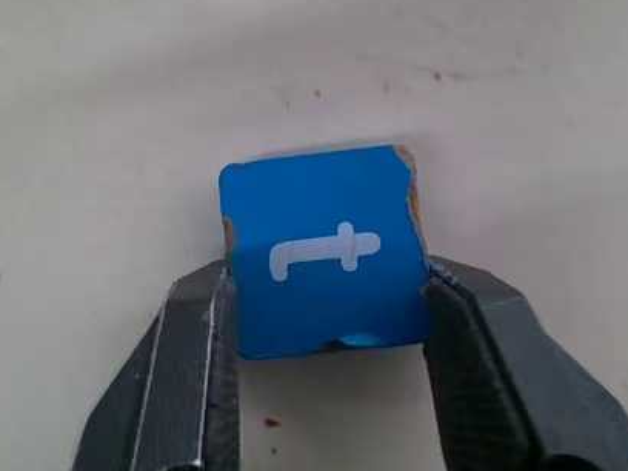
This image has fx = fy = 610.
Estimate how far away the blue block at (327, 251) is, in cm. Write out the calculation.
True size ~ 3.0 cm
Edge pixels: (230, 263), (421, 241)
Apparent size = sqrt((421 - 230)**2 + (263 - 241)**2) = 192 px
Depth = focal length * true size / apparent size = 610 * 3.0 / 192 = 9.5 cm
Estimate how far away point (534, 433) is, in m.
0.060
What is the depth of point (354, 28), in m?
0.118
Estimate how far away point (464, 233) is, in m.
0.111
